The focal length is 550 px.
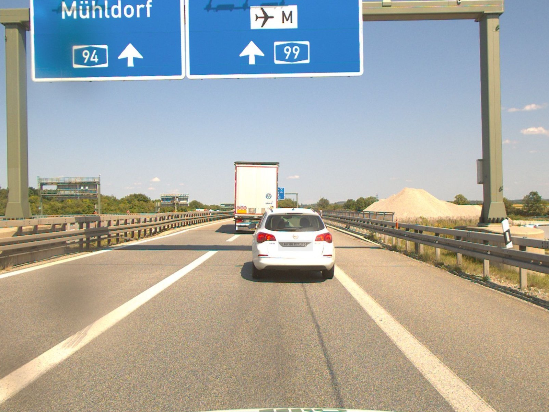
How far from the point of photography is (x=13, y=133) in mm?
16740

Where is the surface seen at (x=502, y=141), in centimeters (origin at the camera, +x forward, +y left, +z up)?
(1679, -692, 185)

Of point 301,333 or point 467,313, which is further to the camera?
point 467,313

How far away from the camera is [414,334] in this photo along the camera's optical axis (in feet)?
22.0

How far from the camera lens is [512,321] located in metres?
7.36

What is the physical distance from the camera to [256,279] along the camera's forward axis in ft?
36.6

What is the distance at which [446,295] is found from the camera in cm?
960

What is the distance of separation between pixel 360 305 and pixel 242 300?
189 cm

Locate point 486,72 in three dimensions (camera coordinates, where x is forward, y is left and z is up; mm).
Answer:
(16922, -6468, 3869)

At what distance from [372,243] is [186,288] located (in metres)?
13.9

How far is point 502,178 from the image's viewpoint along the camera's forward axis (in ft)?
54.9

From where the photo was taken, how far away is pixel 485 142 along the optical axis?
17105mm

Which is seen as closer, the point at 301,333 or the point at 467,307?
the point at 301,333

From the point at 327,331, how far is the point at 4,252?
1139 centimetres

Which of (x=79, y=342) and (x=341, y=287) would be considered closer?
(x=79, y=342)

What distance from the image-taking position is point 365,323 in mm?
7316

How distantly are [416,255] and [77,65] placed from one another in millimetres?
11915

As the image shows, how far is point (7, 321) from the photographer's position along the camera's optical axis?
738 cm

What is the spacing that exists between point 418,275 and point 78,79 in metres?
11.2

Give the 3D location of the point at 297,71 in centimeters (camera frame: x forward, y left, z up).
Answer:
(1660, -68, 383)

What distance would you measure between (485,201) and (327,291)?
30.4ft

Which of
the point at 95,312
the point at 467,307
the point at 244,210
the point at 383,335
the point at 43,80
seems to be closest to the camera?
the point at 383,335

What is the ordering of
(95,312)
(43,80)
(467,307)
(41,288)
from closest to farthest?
(95,312) < (467,307) < (41,288) < (43,80)
